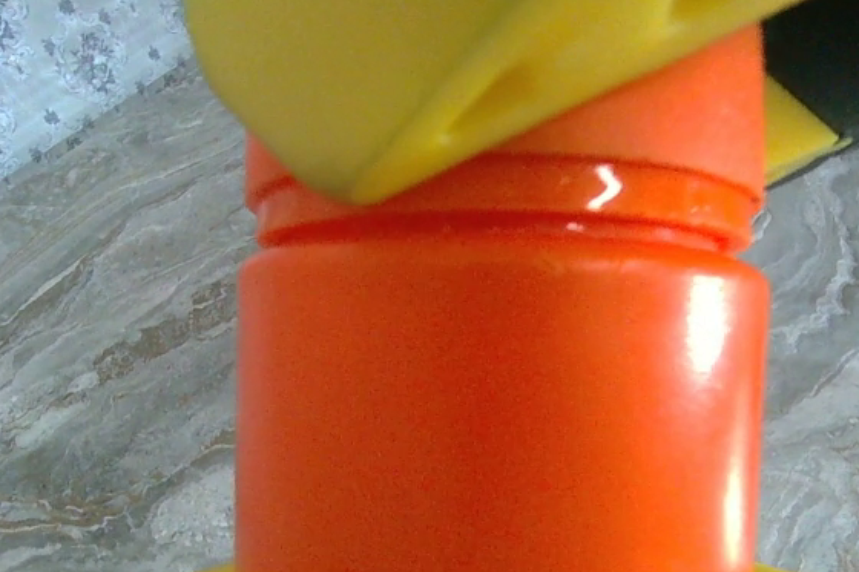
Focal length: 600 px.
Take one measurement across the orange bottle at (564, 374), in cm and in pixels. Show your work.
True size: about 5.0 cm
Endpoints: (240, 374), (763, 374)
Size in pixels = 763 - 240 = 523 px
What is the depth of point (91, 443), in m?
0.339
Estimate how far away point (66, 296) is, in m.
0.401
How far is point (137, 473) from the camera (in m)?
0.330
